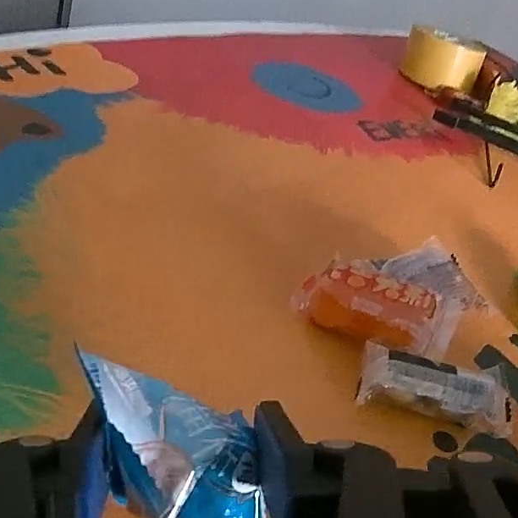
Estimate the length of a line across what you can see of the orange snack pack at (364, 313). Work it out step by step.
Actual size ≈ 3.0 cm
Endpoints: (357, 338), (378, 270)
Size in pixels = √((378 − 357)² + (338 − 270)²) = 71 px
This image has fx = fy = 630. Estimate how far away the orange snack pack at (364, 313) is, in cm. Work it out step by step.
Distance = focal length × actual size / size in pixels = 630 × 3.0 / 71 = 26.6 cm
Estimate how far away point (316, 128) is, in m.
0.424
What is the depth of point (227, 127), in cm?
39.7
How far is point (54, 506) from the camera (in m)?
0.098
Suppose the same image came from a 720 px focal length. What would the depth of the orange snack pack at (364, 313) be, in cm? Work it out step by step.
Distance = focal length × actual size / size in pixels = 720 × 3.0 / 71 = 30.4 cm
